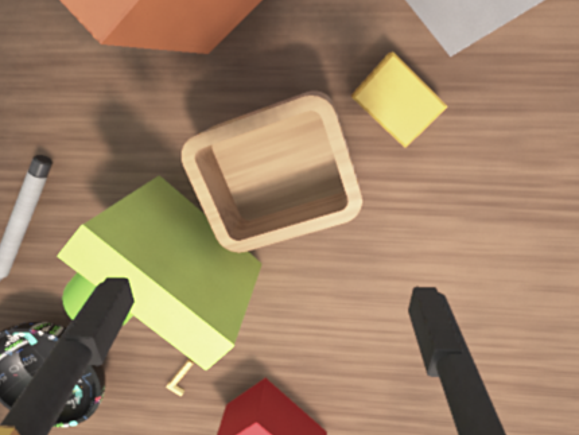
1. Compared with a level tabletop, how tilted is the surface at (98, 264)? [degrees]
0
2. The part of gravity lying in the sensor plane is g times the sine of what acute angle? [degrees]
23
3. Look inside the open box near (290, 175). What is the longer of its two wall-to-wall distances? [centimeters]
7
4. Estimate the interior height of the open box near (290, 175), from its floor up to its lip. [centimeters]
3
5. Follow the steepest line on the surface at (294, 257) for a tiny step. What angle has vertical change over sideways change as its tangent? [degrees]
0
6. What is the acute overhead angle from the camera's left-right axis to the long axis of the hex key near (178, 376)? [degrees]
54
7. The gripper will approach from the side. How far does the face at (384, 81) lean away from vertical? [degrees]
90
